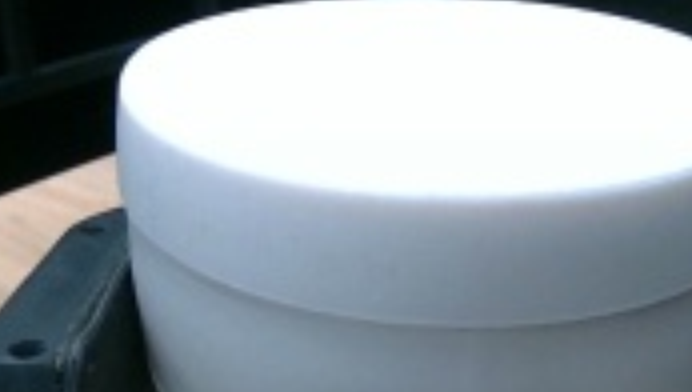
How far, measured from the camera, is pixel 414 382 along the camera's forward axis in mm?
61

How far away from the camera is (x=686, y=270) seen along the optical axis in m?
0.064

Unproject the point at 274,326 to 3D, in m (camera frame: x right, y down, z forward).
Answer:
(-0.005, 0.009, 0.063)

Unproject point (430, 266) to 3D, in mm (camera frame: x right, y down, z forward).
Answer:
(6, 5, 58)

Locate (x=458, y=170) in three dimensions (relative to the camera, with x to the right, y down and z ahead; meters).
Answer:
(0.007, -0.002, 0.059)

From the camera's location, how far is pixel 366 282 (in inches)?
2.32

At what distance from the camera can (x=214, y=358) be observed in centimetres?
6.8

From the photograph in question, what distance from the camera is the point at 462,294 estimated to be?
5.9 cm

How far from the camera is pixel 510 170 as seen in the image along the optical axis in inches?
2.31

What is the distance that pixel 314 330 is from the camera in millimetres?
62

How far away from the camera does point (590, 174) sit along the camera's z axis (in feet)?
0.193

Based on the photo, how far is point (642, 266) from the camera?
61 mm
